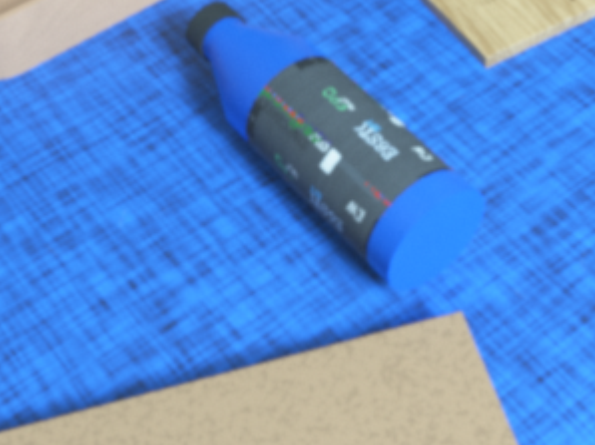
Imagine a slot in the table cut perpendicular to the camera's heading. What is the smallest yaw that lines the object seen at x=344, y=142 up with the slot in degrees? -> 52
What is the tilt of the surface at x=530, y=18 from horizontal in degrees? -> 0
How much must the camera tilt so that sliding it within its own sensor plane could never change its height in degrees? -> 37
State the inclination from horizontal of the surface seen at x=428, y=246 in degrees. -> 90
